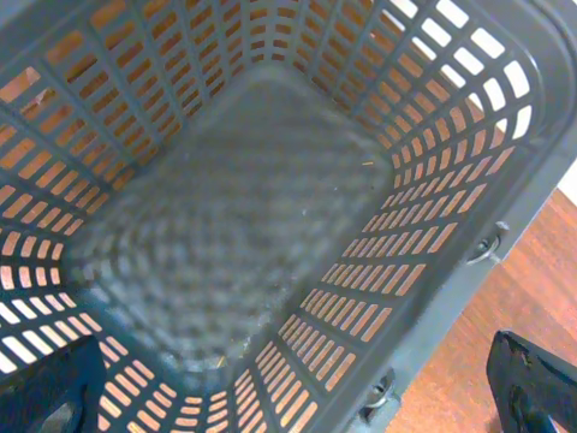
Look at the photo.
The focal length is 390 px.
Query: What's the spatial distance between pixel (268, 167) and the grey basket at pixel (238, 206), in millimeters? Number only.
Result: 59
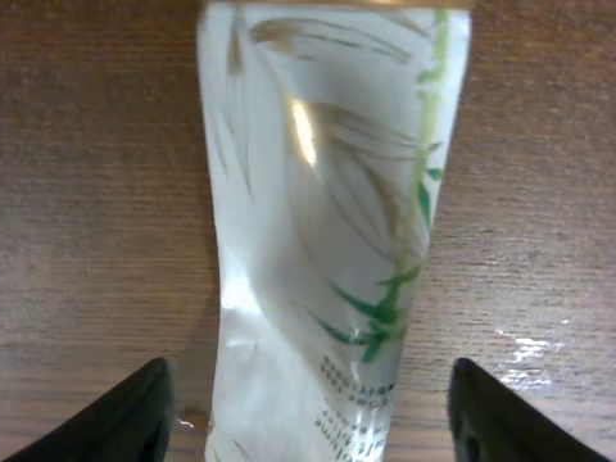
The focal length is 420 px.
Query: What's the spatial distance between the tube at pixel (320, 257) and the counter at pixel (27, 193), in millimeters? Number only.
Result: 89
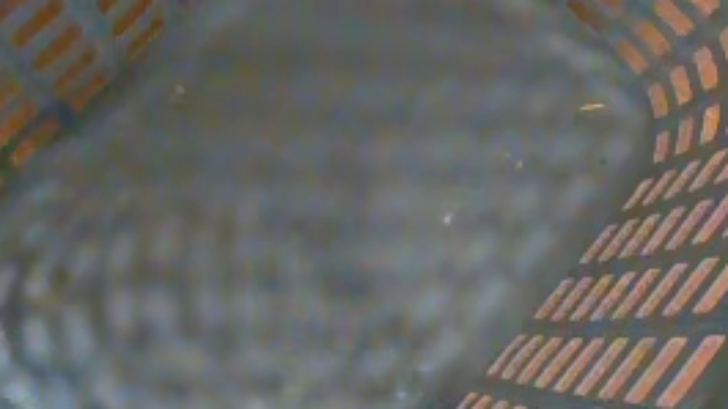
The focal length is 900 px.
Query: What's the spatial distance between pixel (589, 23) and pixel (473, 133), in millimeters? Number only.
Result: 88
